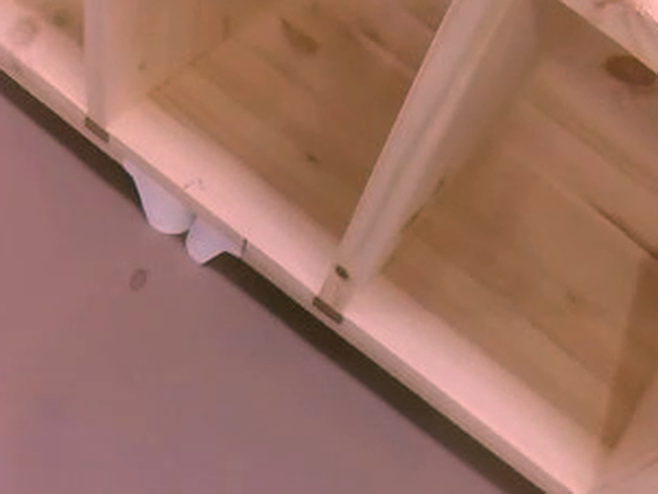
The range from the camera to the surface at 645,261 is 51.7 cm.
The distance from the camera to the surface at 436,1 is 49.4 cm.
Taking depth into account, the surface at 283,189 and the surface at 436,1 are 15.6 cm apart.
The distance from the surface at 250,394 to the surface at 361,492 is 9.3 cm.
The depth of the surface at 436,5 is 49.7 cm.
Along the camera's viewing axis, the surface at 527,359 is 46.7 cm out.
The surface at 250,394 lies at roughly 49.1 cm from the camera.
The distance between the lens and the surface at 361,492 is 47.3 cm.
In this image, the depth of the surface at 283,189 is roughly 49.0 cm.
